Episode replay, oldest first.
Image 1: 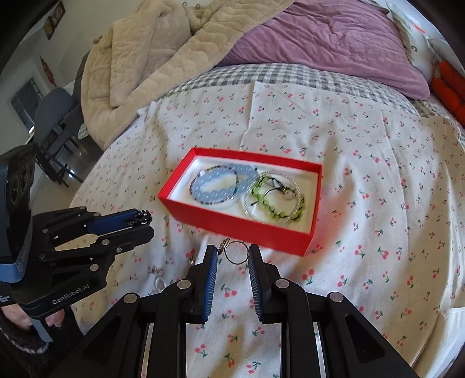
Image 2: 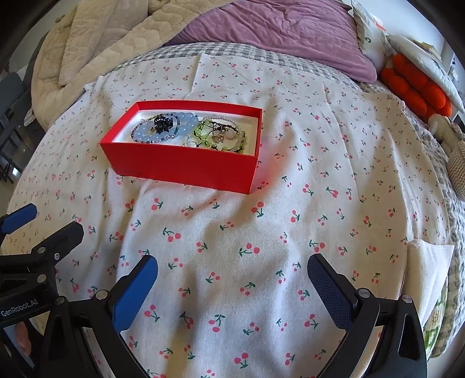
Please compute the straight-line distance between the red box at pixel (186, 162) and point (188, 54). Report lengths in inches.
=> 14.9 inches
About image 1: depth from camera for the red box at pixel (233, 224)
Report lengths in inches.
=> 7.1 inches
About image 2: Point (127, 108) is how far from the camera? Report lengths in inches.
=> 10.2 inches
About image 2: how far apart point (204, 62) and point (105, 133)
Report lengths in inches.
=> 10.1 inches
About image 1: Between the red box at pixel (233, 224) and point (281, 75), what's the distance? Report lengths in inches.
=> 15.4 inches
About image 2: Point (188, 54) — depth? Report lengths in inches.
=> 12.6 inches
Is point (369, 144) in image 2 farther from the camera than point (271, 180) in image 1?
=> yes
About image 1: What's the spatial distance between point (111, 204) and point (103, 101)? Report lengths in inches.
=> 26.0 inches
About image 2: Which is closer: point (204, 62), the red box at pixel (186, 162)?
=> the red box at pixel (186, 162)
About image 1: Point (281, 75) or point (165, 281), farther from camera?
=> point (281, 75)
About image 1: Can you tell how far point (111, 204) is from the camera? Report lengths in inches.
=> 12.0 inches
